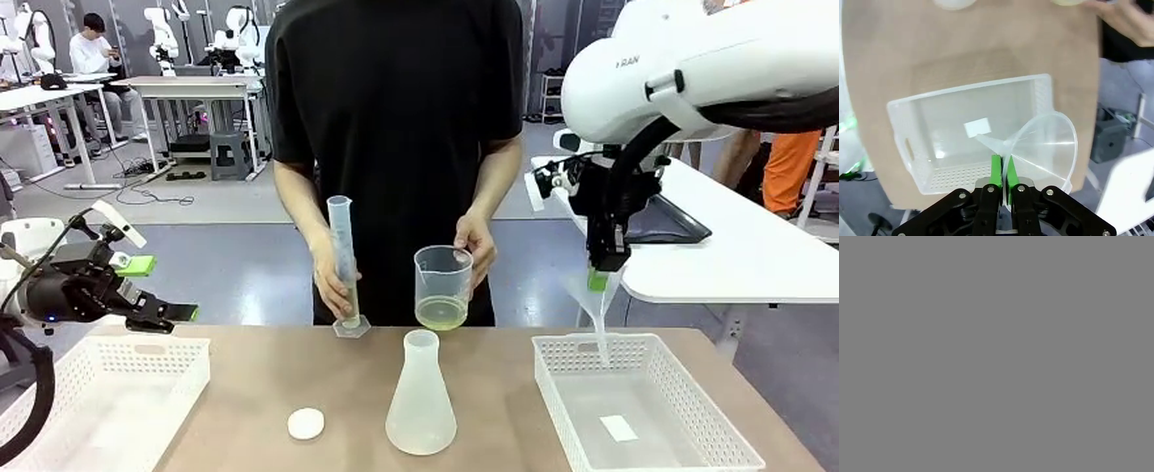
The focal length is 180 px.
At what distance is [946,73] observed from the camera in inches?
13.15

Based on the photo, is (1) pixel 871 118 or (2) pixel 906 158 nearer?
(2) pixel 906 158

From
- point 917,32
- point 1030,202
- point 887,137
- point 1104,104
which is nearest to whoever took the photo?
point 1030,202

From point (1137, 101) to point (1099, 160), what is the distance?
864 millimetres

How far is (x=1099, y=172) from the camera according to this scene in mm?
1433

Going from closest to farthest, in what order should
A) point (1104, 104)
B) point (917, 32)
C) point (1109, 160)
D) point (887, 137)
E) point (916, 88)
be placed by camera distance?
point (917, 32) → point (916, 88) → point (887, 137) → point (1109, 160) → point (1104, 104)

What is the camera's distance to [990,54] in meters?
0.33

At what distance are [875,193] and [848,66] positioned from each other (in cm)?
184.9

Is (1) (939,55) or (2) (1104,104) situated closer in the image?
(1) (939,55)

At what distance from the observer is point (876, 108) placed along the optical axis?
1.132 ft

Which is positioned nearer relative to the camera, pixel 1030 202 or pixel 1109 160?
pixel 1030 202

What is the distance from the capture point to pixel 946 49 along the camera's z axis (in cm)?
31.7

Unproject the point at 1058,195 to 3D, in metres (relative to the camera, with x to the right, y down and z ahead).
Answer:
(0.036, 0.044, 0.095)

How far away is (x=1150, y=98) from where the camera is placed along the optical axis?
1346mm

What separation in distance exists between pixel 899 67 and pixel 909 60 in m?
0.03

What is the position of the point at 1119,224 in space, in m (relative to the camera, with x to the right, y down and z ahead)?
(0.619, 0.527, 0.647)

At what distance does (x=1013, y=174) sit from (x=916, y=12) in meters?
0.35

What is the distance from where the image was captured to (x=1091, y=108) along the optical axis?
38.5cm

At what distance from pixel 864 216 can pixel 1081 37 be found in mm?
2842

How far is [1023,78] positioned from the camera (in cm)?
27.8

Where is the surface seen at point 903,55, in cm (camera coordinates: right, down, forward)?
(-19.4, -13.5, 31.1)

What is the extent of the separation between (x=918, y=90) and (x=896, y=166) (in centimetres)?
21.7

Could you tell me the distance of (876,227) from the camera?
63.79 inches
